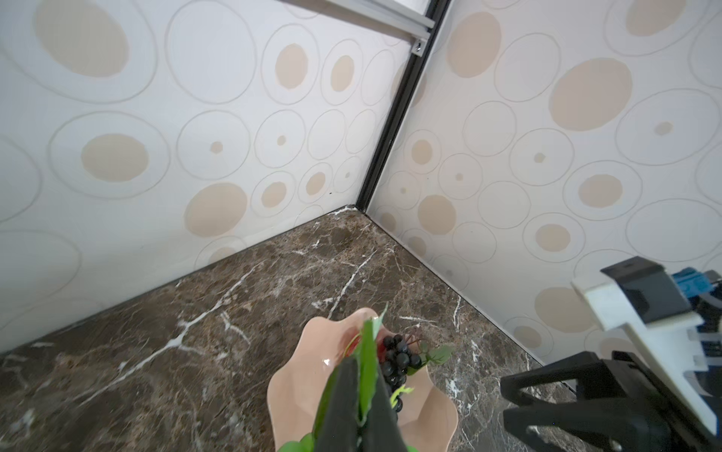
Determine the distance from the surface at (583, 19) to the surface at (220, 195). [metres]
About 0.65 metres.
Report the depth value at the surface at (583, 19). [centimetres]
Its depth is about 41 centimetres.
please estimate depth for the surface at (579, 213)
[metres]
The depth is 0.49 metres.
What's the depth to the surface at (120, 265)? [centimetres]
36 centimetres.
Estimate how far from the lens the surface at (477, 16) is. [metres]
Somewhere near 0.49 metres.
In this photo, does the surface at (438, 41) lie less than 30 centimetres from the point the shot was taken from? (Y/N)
N
